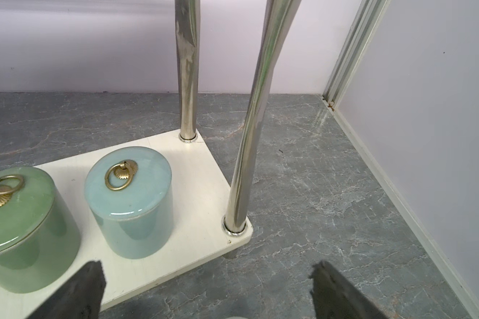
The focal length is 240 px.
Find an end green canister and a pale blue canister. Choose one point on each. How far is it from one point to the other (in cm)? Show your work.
End green canister: at (10, 231), depth ~ 18.9 cm
Pale blue canister: at (128, 196), depth ~ 21.3 cm
Difference across the image ~ 8.7 cm
Depth difference = 21.3 - 18.9 = 2.4 cm
Distance = sqrt(difference across the image**2 + depth difference**2) = sqrt(8.7**2 + 2.4**2) = 9.0 cm
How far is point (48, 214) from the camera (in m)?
0.210
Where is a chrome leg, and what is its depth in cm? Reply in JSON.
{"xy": [283, 3], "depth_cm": 13.2}
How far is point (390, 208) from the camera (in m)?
0.417
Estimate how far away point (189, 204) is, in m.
0.318
